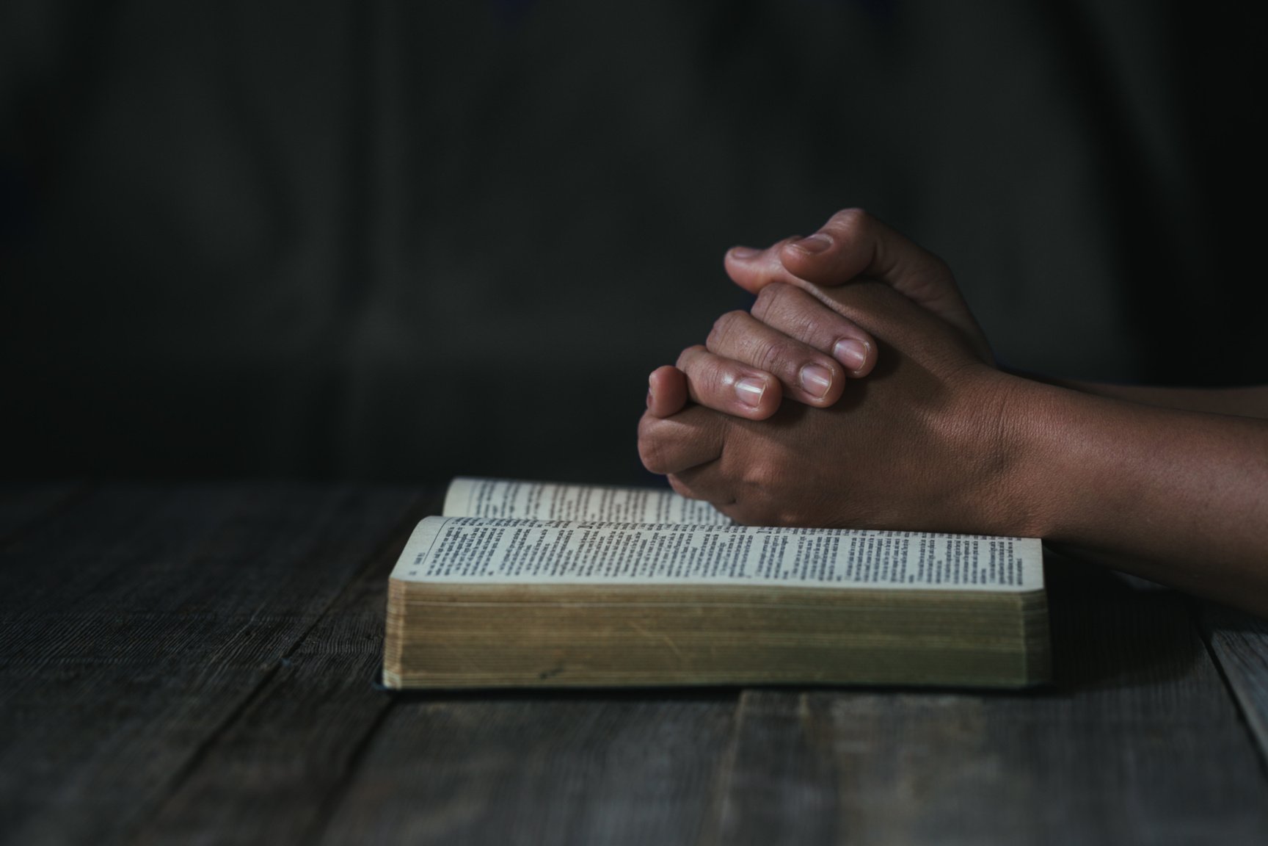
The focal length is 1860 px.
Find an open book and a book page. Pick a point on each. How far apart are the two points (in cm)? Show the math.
Open book: pixel (698, 595), depth: about 51.7 cm
Book page: pixel (712, 558), depth: about 53.8 cm
Difference across the image: about 1.0 cm
Depth difference = 53.8 - 51.7 = 2.1 cm
Straight-line distance = sqrt(difference across the image^2 + depth difference^2) = sqrt(1.0^2 + 2.1^2) = 2.3 cm
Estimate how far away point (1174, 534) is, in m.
0.556
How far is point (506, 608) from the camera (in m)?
0.521
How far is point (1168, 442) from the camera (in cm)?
56.1
